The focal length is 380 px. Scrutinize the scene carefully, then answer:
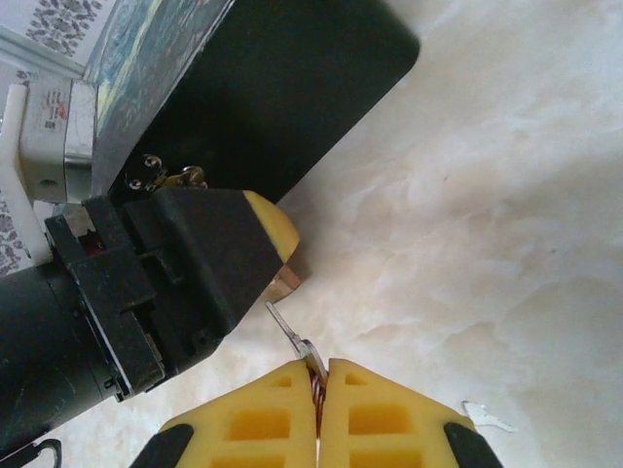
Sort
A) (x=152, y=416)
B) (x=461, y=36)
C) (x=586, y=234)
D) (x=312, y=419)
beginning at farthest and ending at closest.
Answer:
(x=152, y=416) > (x=461, y=36) > (x=586, y=234) > (x=312, y=419)

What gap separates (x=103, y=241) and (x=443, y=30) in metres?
0.165

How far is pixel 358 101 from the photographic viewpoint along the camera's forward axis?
0.187 metres

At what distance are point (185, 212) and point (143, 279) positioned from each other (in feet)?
0.116

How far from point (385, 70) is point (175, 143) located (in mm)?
103

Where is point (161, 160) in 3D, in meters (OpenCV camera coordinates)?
(-0.070, -0.036, 0.177)

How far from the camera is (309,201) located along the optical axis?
0.690 ft

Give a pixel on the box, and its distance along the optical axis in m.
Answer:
(282, 88), 0.168 m

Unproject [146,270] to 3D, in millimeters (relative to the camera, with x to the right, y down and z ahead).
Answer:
(-54, 11, 125)

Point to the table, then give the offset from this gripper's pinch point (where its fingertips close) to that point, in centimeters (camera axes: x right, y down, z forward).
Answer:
(467,244), offset (5.8, -3.3, 4.9)

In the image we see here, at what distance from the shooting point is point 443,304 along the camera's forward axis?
0.473ft

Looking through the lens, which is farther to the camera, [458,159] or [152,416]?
[152,416]

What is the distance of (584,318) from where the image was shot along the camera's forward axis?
113 mm

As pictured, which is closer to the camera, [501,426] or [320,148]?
[501,426]

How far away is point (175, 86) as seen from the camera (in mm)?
152

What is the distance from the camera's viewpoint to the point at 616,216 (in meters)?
0.113

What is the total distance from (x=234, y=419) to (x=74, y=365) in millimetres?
78

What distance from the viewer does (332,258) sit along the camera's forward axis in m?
0.189

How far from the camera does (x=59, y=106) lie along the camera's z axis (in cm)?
14.6
